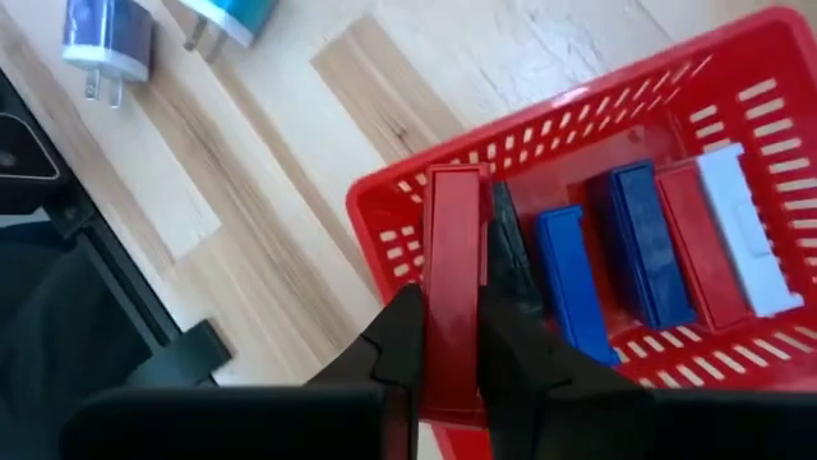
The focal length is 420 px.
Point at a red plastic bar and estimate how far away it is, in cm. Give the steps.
Pixel: (457, 211)
Endpoints: (454, 423), (459, 166)
Apparent size = √((459 - 454)² + (423 - 166)²) = 257 px
True size ≈ 5.8 cm
Depth = focal length · true size / apparent size = 420 · 5.8 / 257 = 9.5 cm
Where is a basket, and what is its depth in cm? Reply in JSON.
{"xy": [719, 93], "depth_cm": 15.5}
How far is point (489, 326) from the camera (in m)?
0.08
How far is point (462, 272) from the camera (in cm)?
9.4
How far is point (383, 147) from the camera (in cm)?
20.1
